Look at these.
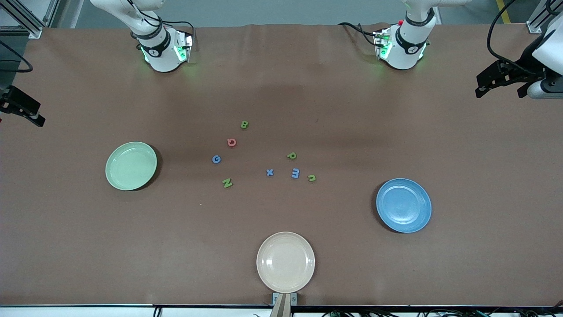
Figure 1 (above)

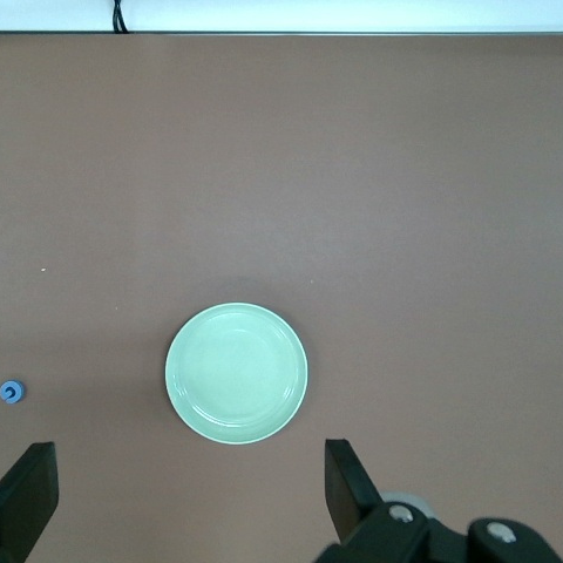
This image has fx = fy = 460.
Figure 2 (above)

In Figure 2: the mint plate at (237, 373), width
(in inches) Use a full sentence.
Edge to edge, the mint plate at (237, 373) spans 7.8 inches.
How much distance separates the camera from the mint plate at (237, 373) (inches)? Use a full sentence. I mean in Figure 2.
The scene depth at the mint plate at (237, 373) is 25.5 inches.
